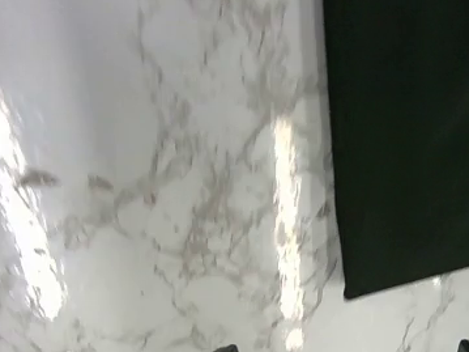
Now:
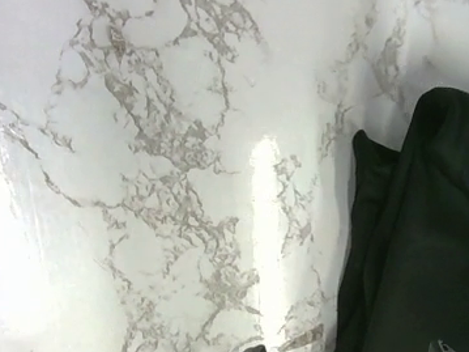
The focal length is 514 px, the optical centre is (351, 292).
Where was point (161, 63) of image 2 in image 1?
out of view
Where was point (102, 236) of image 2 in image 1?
[128, 3]
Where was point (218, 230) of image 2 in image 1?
[263, 17]
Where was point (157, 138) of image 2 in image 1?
out of view
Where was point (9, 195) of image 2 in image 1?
out of view
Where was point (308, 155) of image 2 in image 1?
out of view
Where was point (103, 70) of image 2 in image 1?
out of view
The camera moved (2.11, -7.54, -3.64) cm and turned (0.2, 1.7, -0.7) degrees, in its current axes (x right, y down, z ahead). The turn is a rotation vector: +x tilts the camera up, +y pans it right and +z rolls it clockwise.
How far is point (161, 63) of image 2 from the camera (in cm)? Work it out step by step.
Same point in image 1: out of view, so can't triangulate
Estimated depth ≈ 18.9 cm
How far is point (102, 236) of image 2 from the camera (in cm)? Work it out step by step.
Same point in image 1: (128, 3)
Lens distortion: small
Corrected for the turn = (128, 3) rotated by (-0.2, -1.7, 0.7) degrees = (114, -1)
Parallax in y = -1 − 236 = -237 px
Pixels from centre = -1 − 292 = -293 px
Depth = (focal length × move down − pixels from centre × move ahead) ÷ parallax = (514 × (-7.54) − (-293) × (-3.64)) ÷ (-237) = (-3875.56 − 1066.52) ÷ (-237) = -4942.08 ÷ (-237) = 20.9 cm
